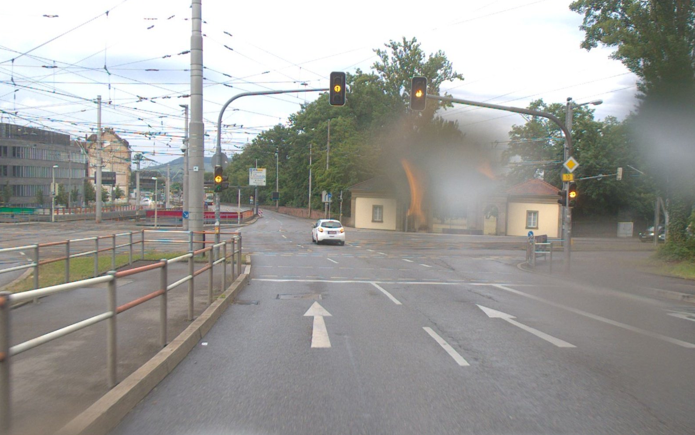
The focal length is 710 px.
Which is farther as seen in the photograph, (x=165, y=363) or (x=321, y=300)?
(x=321, y=300)

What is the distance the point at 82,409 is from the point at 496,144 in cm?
4793

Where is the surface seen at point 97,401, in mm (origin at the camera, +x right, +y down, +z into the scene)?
(-2064, 1451, 5947)

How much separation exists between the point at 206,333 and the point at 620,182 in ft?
218

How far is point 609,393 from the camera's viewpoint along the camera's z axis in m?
6.73

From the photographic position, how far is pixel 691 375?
752 centimetres

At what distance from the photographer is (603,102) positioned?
43593 mm

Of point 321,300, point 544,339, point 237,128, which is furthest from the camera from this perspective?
point 237,128

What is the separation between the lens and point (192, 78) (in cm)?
2455

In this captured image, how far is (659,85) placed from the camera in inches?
1094

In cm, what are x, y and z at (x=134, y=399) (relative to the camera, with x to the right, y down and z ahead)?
(-175, 143, 589)

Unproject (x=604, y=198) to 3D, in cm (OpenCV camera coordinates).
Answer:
(2825, -205, 7741)

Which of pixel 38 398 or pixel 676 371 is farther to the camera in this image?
pixel 676 371

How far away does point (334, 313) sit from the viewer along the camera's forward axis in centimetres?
1279

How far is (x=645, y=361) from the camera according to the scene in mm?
8505

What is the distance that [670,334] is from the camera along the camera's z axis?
11.3 meters

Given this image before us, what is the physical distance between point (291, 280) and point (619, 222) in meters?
64.8

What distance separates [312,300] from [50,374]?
26.0 ft

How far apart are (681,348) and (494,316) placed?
150 inches

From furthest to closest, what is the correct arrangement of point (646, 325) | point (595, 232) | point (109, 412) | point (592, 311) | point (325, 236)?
point (595, 232) → point (325, 236) → point (592, 311) → point (646, 325) → point (109, 412)

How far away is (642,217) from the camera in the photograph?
7625cm

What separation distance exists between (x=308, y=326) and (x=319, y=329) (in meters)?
0.35

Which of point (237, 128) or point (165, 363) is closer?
point (165, 363)
